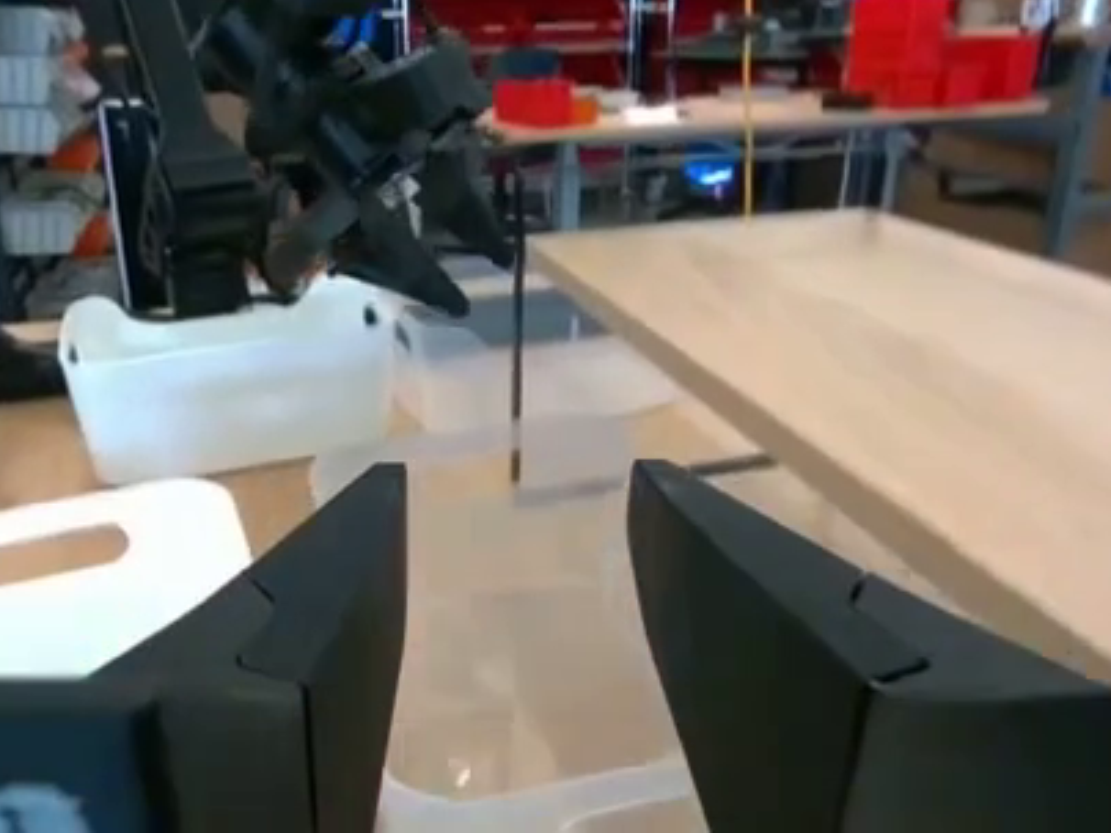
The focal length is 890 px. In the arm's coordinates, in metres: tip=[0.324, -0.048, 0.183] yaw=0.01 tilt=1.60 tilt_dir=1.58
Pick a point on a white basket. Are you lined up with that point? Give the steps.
White basket: at (251, 389)
Where the gripper would land if it went straight down: (520, 821)
Gap right in the picture ≈ -0.116 m
Gap up in the picture ≈ 0.367 m
Picture right, in the arm's axes = (cos(yaw), sin(yaw)) = (cos(0.01), sin(0.01)) = (1.000, 0.010)
Picture up, in the arm's axes = (-sin(yaw), cos(yaw)) = (-0.010, 1.000)
Move = gap right × picture right + gap up × picture up = -0.116 × (1.000, 0.010) + 0.367 × (-0.010, 1.000) = (-0.120, 0.366) m
Target = tip + move = (0.324, -0.048) + (-0.120, 0.366) = (0.204, 0.318) m
Distance to move = √((-0.120)² + 0.366²) = 0.385 m
Lined up (within 0.02 m)? 0.385 ≥ 0.02, so no
